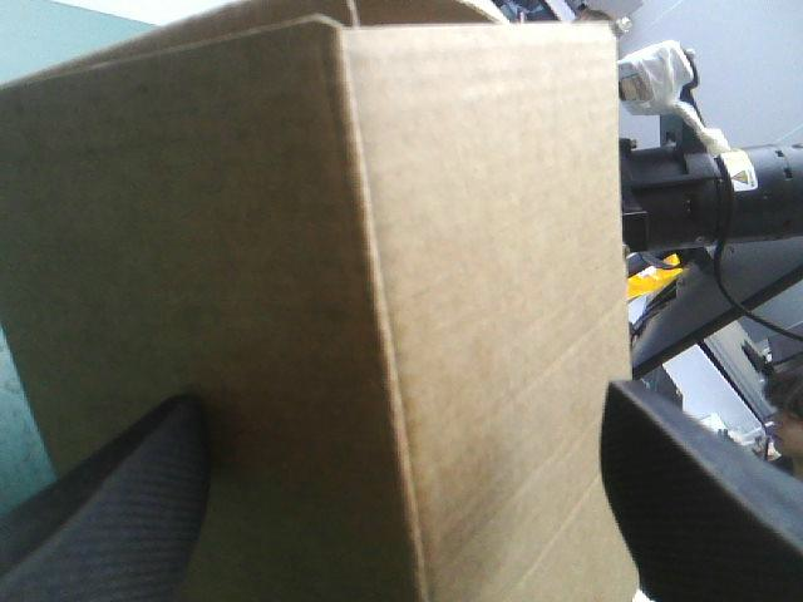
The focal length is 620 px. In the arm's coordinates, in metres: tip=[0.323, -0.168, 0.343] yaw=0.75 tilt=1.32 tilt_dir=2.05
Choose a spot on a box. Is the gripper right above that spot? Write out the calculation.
Box: at (335, 231)
Spot straight below the gripper: (404, 432)
Error right in the image ≈ -0.040 m
Error up in the image ≈ 0.002 m
Image right, in the arm's axes = (cos(yaw), sin(yaw)) = (cos(0.75), sin(0.75)) = (0.732, 0.682)
Image up, in the arm's axes = (-sin(yaw), cos(yaw)) = (-0.682, 0.732)
Move = error right × image right + error up × image up = -0.040 × (0.732, 0.682) + 0.002 × (-0.682, 0.732) = (-0.031, -0.026) m
Target = tip + move = (0.323, -0.168) + (-0.031, -0.026) = (0.292, -0.194) m
Length of the move = √((-0.031)² + (-0.026)²) = 0.040 m
Lined up (within 0.02 m)? 0.040 ≥ 0.02, so no
